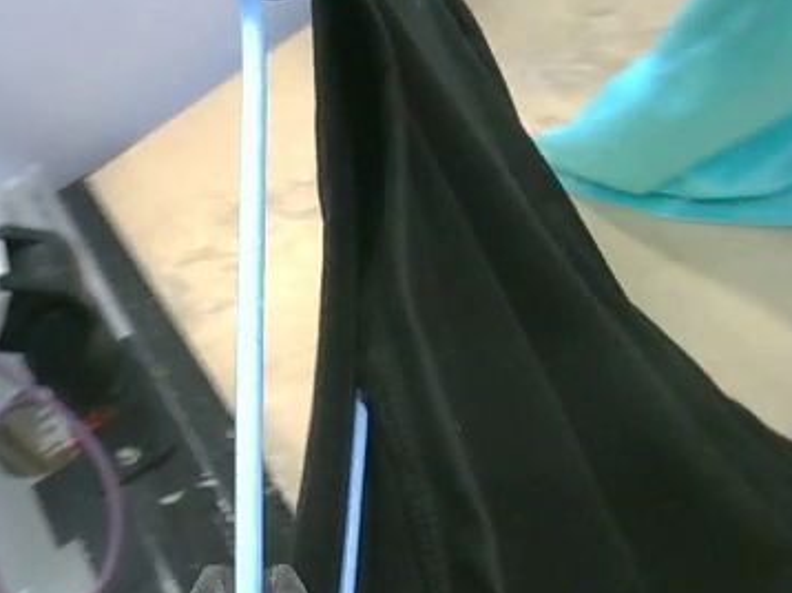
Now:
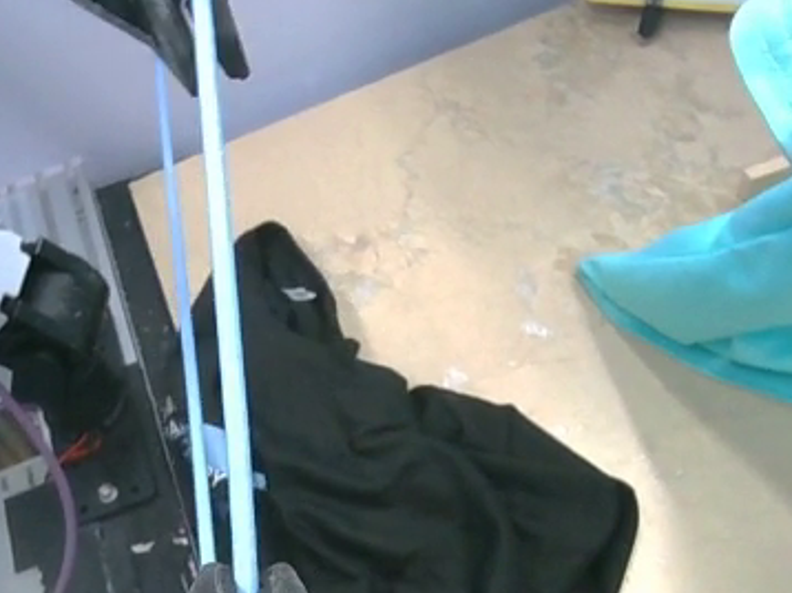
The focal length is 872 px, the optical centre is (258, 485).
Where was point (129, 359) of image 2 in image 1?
[122, 334]
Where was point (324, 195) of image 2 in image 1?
[273, 144]
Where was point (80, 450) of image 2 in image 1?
[94, 423]
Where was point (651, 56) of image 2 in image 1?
out of view
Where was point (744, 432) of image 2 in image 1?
[715, 261]
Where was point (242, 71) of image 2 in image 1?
moved
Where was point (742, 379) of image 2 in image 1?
[703, 213]
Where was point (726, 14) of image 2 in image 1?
out of view
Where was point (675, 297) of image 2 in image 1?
[621, 144]
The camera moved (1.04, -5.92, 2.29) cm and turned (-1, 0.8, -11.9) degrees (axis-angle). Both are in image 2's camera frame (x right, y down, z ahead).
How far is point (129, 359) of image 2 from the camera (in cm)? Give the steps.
In image 1: (122, 334)
Lens distortion: small
Without the rotation = (122, 334) rotated by (1, -0.8, 11.9) degrees = (145, 292)
Parallax in y = 292 - 359 = -67 px
Pixels from centre = 292 - 485 = -193 px
Depth = (focal length × move down - pixels from centre × move ahead) / parallax = (872 × (-5.92) - (-193) × 2.29) / (-67) = (-5162.24 - (-441.97)) / (-67) = -4720.27 / (-67) = 70.5 cm
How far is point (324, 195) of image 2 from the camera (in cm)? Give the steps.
In image 1: (273, 144)
Lens distortion: small
Without the rotation = (273, 144) rotated by (1, -0.8, 11.9) degrees = (333, 136)
Parallax in y = 136 - 195 = -59 px
Pixels from centre = 136 - 485 = -349 px
Depth = (focal length × move down - pixels from centre × move ahead) / parallax = (872 × (-5.92) - (-349) × 2.29) / (-59) = (-5162.24 - (-799.21)) / (-59) = -4363.03 / (-59) = 73.9 cm
